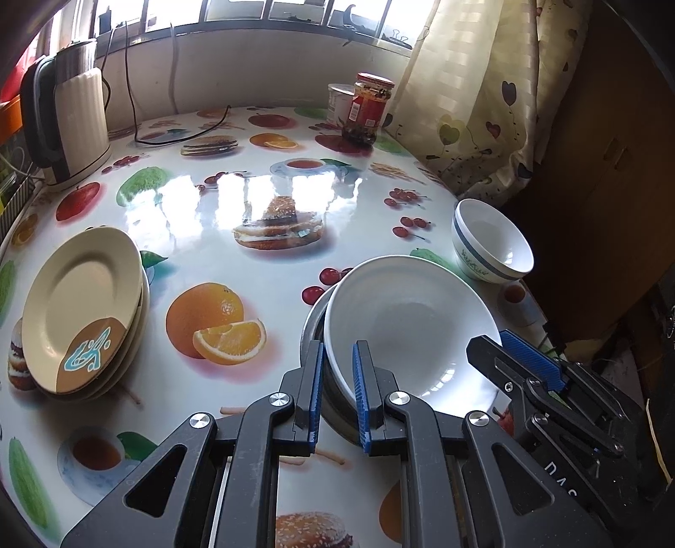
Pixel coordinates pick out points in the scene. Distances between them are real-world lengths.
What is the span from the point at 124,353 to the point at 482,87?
0.84 m

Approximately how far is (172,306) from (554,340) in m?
0.44

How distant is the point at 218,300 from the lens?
0.629 ft

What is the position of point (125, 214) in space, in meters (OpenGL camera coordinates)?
(-0.242, 0.078, -0.217)

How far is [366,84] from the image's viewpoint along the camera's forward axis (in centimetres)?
33.4

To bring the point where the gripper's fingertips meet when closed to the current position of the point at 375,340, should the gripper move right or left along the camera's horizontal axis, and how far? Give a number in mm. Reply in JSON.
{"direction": "right", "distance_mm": 24}

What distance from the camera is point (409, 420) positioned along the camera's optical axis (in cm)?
6.7

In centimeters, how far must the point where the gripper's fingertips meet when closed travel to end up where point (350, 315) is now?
2.3

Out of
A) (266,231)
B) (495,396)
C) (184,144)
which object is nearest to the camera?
(495,396)

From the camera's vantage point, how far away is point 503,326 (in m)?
0.25

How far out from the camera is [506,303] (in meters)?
0.27

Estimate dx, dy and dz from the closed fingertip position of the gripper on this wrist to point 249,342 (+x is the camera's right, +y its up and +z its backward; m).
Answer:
(-0.063, -0.009, -0.048)

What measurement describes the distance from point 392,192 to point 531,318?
0.26 metres

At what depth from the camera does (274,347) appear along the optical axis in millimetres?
182

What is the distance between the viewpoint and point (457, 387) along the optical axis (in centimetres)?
14.1

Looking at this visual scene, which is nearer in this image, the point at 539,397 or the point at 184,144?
the point at 539,397

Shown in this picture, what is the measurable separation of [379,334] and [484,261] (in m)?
0.14

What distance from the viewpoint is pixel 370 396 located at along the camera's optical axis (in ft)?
0.26

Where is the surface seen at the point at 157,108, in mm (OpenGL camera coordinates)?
(-407, 399, -384)

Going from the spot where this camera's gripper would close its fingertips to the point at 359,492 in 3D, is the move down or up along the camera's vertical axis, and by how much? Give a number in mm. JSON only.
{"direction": "down", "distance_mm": 105}

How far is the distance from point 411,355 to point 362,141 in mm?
398

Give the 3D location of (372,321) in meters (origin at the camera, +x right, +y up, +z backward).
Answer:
(0.022, -0.023, -0.153)

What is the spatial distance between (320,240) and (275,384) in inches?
5.76

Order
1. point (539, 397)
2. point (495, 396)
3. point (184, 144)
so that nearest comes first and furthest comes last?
point (539, 397) → point (495, 396) → point (184, 144)

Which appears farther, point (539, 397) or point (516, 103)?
point (516, 103)

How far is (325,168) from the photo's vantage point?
13.60 inches

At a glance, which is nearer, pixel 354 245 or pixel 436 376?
pixel 436 376
